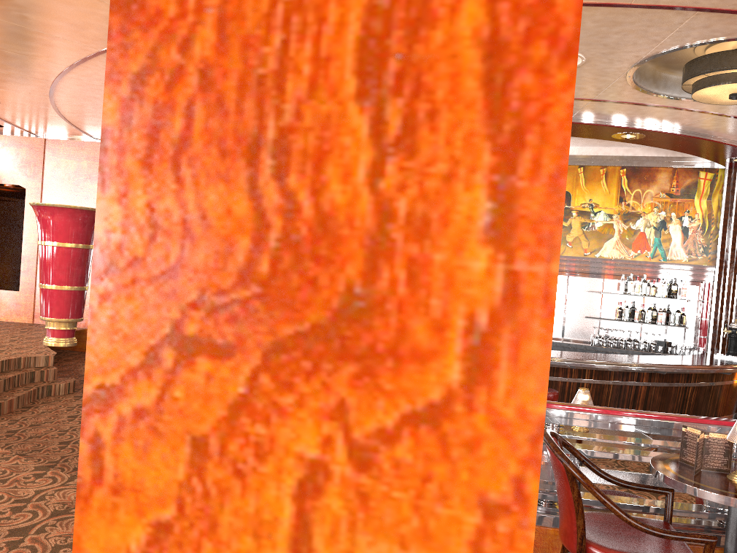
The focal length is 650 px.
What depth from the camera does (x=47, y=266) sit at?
3.40m

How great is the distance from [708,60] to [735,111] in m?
1.59

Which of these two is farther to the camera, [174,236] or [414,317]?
[174,236]

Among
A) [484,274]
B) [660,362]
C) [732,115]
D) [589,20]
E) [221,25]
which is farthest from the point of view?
[660,362]

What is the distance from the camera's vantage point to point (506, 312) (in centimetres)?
43

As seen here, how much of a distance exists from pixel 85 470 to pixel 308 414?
0.61 ft

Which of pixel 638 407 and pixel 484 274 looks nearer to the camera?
pixel 484 274

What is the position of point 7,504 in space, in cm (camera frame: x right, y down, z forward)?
(-194, 123, 345)

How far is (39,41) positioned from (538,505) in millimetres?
5659

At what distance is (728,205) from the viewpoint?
28.5 feet

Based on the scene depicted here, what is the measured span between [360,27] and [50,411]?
750cm

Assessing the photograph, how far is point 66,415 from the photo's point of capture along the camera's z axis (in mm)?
6829

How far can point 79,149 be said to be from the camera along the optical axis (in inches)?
430

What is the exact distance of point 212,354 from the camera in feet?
1.54

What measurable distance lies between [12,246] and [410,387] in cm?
1963

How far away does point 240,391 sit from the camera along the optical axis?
0.46m

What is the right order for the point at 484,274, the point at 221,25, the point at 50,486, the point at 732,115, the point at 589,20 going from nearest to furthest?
the point at 484,274, the point at 221,25, the point at 50,486, the point at 589,20, the point at 732,115

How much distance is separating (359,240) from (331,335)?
7 centimetres

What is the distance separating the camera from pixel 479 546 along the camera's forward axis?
430mm

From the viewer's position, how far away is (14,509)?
11.1ft

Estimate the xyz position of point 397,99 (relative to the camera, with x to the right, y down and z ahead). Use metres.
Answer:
(0.02, -0.12, 0.44)

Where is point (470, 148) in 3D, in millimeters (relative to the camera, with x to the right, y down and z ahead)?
(68, -85, 432)
